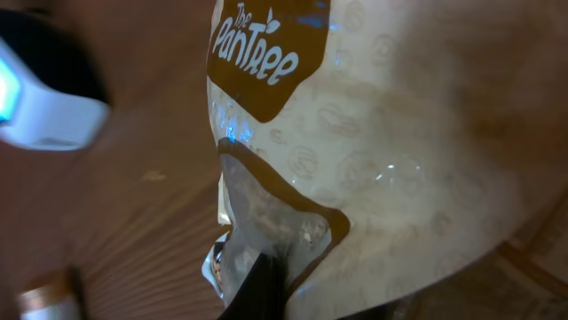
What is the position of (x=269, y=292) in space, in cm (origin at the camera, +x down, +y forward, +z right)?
(3.2, 6.8, -0.3)

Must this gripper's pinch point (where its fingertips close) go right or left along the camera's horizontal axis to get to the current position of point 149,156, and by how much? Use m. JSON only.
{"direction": "left", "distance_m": 0.118}

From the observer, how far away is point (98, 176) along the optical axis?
314 mm

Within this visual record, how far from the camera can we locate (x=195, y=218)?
23.1 cm

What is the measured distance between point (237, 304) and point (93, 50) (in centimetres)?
32.6

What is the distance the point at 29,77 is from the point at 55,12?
0.481ft

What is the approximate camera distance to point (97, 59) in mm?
288

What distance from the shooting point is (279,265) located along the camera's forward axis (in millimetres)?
79

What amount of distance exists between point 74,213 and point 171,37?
27.3cm

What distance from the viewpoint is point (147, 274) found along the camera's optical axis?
0.917 ft

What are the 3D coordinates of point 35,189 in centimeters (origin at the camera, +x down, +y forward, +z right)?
(4.6, 42.6, -36.8)

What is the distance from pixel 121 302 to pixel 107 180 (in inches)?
5.40

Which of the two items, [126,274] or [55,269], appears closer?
[126,274]

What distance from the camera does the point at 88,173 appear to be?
1.071 feet

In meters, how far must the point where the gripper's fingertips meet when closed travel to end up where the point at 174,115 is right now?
0.176

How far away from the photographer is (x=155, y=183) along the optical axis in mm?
256

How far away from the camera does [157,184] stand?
0.254 metres

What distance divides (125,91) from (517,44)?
0.284m

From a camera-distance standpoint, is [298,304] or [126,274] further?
[126,274]

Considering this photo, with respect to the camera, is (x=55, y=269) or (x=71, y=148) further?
(x=55, y=269)

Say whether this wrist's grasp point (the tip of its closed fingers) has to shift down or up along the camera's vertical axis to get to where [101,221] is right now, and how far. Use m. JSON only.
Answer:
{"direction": "down", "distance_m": 0.036}

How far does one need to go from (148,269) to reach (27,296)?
0.601 feet

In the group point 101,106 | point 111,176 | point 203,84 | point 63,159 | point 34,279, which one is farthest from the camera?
point 34,279

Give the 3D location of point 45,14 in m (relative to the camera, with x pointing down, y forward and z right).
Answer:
(-0.171, 0.339, -0.280)

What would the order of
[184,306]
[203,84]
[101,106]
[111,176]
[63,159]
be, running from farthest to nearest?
[63,159] > [111,176] > [101,106] > [184,306] > [203,84]

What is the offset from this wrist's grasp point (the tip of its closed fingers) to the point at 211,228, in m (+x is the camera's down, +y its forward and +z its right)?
(0.019, 0.127, -0.054)

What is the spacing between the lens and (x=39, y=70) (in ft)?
0.797
